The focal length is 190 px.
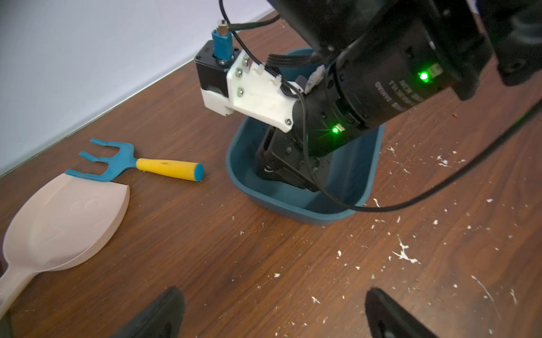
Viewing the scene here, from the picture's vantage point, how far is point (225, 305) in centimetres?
21.9

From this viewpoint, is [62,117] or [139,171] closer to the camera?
[139,171]

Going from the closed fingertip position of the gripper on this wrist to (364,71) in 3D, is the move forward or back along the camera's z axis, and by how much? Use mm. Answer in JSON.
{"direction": "forward", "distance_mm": 18}

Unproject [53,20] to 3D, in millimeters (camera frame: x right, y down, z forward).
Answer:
(-329, -233, 290)

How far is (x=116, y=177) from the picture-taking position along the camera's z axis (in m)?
0.303

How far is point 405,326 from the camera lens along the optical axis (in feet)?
0.220

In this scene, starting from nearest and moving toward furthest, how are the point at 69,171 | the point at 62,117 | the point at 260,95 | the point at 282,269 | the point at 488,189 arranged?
the point at 260,95 → the point at 282,269 → the point at 488,189 → the point at 69,171 → the point at 62,117

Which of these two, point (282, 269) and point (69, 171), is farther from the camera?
point (69, 171)

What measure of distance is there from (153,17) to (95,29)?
9.7 cm

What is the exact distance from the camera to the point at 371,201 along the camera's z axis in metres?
0.257

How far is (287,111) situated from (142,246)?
0.248 meters

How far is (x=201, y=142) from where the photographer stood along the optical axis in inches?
12.59

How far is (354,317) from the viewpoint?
0.677ft

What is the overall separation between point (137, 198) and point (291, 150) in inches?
9.85

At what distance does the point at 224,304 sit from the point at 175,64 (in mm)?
460

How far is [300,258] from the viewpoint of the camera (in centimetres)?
23.5

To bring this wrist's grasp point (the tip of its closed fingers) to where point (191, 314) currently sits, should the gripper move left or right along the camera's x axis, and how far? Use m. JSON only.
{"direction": "left", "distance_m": 0.092}

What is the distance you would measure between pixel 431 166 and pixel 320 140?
218 mm

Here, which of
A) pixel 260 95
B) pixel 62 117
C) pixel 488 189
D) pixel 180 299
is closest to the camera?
pixel 180 299

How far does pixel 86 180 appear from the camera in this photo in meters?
0.297

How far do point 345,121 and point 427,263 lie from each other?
0.201 metres

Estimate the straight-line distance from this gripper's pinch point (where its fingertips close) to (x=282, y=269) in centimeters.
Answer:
14.4

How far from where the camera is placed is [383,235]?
23.8 centimetres

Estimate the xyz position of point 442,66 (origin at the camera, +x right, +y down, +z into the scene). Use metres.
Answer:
(0.082, -0.053, 0.092)

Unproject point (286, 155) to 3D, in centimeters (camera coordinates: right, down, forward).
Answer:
(1.4, -2.3, 17.0)

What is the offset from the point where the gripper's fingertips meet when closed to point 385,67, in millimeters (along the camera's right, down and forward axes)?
(62, -110, 9)

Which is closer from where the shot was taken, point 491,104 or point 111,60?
point 491,104
